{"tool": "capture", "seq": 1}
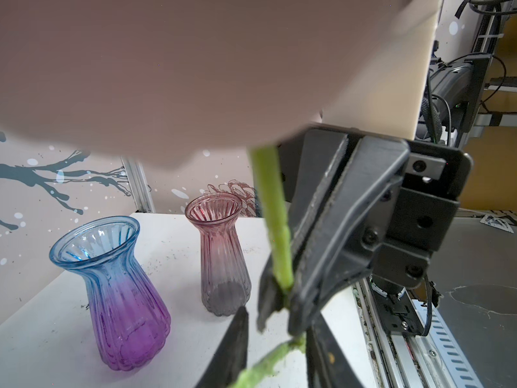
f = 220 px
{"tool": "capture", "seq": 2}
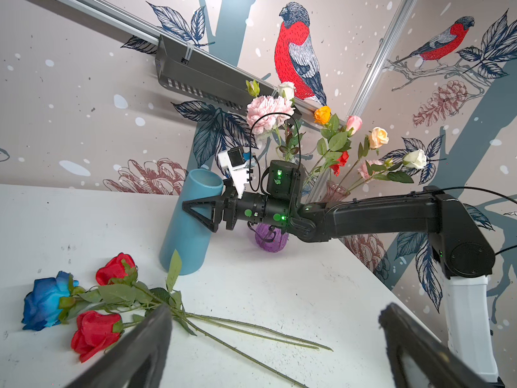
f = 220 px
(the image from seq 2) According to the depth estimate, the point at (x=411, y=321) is 7.5cm from the camera.
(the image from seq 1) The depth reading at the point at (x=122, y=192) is 78.7cm.
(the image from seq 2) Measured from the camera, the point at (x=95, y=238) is 51.6cm away.
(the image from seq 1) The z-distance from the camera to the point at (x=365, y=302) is 45.0cm.
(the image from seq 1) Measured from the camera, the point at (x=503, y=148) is 61.1cm away.
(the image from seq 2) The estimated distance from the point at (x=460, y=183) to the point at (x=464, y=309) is 47.4cm.
